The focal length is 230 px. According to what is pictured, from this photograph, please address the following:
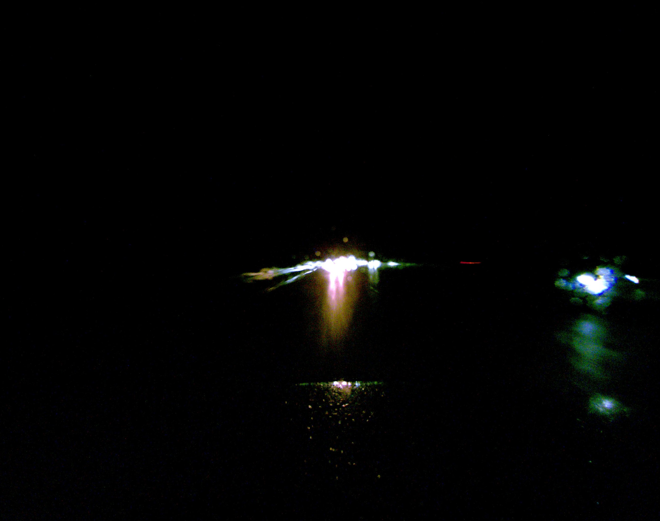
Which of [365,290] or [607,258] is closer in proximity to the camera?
[365,290]

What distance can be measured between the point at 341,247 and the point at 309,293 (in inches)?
369

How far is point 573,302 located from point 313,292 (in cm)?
1038

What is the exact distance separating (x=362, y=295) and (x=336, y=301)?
183 cm

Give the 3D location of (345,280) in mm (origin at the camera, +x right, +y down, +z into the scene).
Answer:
(1174, 1439, 19496)

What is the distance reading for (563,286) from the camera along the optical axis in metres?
8.22

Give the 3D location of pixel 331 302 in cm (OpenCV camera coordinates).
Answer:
(2, 159, 942)

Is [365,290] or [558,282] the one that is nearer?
[558,282]

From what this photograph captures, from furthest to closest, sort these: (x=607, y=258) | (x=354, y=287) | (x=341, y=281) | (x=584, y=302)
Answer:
(x=607, y=258)
(x=341, y=281)
(x=354, y=287)
(x=584, y=302)

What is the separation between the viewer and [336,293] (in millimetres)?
11794

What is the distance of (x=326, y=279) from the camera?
20910 millimetres

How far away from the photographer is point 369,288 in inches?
530

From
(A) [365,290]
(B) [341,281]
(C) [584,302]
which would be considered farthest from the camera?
(B) [341,281]

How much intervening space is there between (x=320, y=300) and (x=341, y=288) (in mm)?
3999

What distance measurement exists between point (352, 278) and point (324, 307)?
12327 mm

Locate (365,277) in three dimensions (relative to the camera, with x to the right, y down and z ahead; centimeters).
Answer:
(325, 133, 2218)

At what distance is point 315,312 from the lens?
7.73m

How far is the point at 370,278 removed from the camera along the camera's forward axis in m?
20.1

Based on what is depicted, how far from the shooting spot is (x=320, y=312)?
306 inches

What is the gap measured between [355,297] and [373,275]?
45.7 ft

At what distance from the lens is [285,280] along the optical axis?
20767mm

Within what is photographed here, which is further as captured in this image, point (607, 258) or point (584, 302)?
point (607, 258)

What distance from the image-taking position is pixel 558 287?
8274 mm
